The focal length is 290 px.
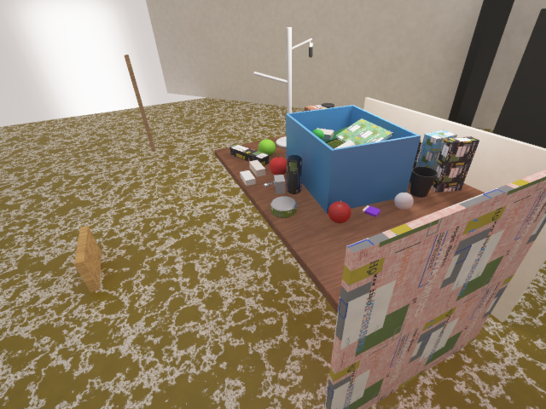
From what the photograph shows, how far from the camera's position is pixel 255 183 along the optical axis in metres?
1.114

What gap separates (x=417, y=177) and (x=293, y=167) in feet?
1.363

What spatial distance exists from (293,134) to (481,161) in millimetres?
790

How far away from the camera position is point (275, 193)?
3.430ft

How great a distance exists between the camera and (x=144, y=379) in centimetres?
113.6

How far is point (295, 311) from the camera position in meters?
1.369

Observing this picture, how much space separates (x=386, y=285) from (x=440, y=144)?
656 mm

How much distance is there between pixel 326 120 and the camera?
1.188 metres

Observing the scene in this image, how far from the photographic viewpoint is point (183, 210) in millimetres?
2142

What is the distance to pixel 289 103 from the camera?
1.332m

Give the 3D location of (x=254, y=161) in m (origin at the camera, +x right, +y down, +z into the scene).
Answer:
(-0.078, -0.183, 1.215)

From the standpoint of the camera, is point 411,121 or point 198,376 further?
point 411,121

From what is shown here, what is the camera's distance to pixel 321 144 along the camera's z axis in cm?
86.9

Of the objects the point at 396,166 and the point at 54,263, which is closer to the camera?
the point at 396,166

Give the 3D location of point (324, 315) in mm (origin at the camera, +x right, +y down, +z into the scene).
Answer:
(243, 524, 1343)

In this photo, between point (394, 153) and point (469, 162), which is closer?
point (394, 153)

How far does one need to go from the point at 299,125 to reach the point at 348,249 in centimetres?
61.9
